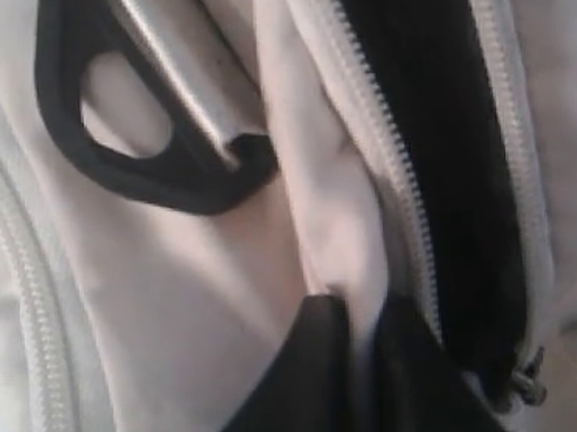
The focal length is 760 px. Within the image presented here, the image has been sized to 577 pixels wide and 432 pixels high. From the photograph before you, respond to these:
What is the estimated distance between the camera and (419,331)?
103mm

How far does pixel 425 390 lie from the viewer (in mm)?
89

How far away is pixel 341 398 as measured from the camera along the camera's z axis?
94 mm

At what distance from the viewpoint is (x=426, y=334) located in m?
0.103

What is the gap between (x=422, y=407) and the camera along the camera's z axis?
0.085 meters

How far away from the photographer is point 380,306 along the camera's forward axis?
109 millimetres

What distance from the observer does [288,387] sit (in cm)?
9.1

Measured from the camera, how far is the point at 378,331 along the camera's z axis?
10.4 cm

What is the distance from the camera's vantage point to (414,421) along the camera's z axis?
0.273ft
